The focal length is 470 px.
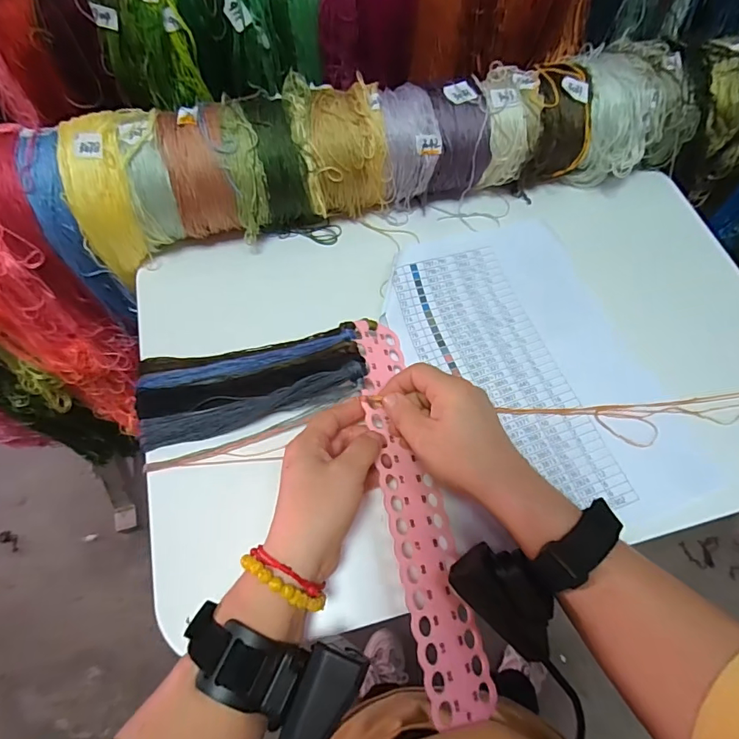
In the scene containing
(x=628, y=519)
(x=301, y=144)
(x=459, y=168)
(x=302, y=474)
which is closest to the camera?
(x=302, y=474)

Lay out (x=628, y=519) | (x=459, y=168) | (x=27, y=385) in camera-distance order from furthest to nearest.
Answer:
(x=27, y=385) → (x=459, y=168) → (x=628, y=519)

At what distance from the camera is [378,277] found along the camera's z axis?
478 mm

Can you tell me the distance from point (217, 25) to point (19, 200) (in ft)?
0.83

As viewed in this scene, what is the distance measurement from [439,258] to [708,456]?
293mm

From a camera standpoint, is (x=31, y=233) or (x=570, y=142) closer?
(x=31, y=233)

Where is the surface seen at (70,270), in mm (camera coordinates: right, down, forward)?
(-273, -90, 428)

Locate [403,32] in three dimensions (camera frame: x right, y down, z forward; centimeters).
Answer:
(3.7, -36.8, 51.2)

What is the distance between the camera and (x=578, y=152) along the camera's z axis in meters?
0.48

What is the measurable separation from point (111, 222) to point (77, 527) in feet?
4.03

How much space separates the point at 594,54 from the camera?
486 millimetres

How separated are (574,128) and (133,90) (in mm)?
449

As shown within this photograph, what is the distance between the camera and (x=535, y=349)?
1.418ft

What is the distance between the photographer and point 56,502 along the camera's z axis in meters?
1.28

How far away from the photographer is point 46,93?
47.0 centimetres

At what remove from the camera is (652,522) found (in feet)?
1.21

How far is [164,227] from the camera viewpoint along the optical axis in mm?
420

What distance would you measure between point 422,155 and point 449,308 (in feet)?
0.47

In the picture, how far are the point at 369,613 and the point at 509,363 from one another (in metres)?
0.24

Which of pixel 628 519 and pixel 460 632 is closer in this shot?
pixel 460 632

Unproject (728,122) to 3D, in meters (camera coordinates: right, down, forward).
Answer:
(0.384, -0.264, 0.502)

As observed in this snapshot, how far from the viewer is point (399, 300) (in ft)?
1.42

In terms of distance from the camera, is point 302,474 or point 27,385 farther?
point 27,385
